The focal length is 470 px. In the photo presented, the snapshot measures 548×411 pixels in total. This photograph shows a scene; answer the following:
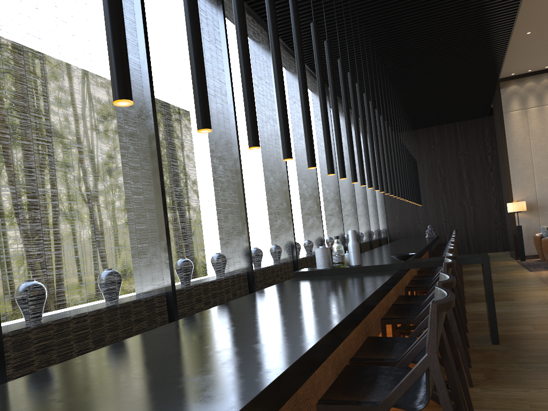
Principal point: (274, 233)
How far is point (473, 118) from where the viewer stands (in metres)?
13.7

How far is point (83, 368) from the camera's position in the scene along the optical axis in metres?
1.78

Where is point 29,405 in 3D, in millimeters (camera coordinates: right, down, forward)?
(-718, 505, 1389)

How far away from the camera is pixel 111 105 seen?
3.28m

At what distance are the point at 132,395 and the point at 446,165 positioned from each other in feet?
46.4

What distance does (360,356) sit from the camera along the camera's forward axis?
2357 millimetres

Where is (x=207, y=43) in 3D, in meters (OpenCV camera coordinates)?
(-0.67, -1.92, 4.77)

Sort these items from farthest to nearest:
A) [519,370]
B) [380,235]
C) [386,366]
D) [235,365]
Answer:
1. [380,235]
2. [519,370]
3. [386,366]
4. [235,365]

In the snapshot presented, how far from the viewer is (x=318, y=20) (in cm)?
635

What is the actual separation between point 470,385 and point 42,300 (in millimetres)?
2670

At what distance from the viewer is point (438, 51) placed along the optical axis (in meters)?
7.94

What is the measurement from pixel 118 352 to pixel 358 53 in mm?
6967

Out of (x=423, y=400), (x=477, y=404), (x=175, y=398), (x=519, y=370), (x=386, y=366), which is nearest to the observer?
(x=175, y=398)

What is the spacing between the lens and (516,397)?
2.84 m

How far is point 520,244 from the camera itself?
34.5 ft

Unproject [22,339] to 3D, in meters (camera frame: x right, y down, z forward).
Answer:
(-1.30, 0.55, 2.45)

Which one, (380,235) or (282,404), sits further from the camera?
(380,235)

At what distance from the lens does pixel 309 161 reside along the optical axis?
3.36m

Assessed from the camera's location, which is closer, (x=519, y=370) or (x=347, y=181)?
(x=519, y=370)

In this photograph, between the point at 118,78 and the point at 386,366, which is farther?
the point at 386,366

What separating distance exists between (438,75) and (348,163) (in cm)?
256

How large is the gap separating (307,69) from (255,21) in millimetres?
2186

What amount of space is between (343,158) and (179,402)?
3.34 meters
